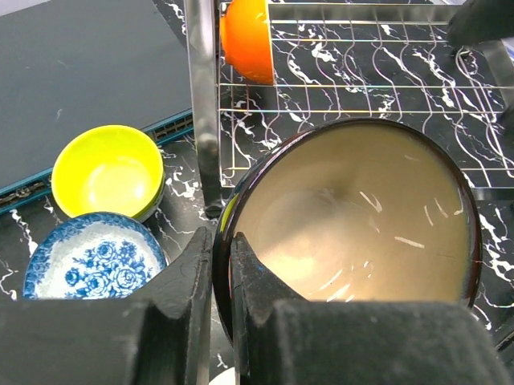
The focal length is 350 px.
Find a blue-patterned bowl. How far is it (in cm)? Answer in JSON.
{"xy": [94, 257], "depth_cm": 33.0}
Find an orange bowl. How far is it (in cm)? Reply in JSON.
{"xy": [248, 38], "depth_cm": 38.0}
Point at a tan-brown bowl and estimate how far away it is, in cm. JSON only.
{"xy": [359, 208], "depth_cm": 17.4}
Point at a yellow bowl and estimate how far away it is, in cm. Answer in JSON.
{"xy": [108, 170], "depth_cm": 39.4}
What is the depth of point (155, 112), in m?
0.43
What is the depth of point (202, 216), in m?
0.41
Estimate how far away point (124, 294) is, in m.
0.33
